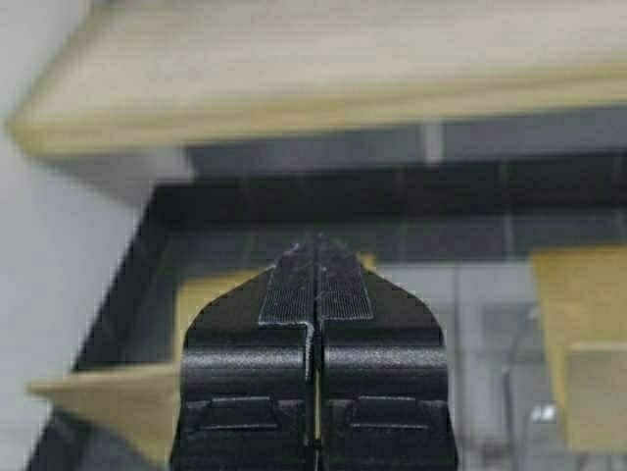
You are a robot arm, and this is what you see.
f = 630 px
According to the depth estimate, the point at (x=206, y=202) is one hundred eighty-four centimetres from the camera.
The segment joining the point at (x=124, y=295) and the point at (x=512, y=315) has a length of one hundred centimetres.
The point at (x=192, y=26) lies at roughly one hundred forty-two centimetres from the camera.
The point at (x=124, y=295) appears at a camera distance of one hundred sixty-seven centimetres.
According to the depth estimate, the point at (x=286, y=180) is one hundred seventy-six centimetres from the camera.
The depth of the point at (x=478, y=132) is one hundred sixty centimetres.
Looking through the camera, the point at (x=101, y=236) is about one hundred fifty-seven centimetres away.
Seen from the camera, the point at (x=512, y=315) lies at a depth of one hundred fifty-four centimetres.
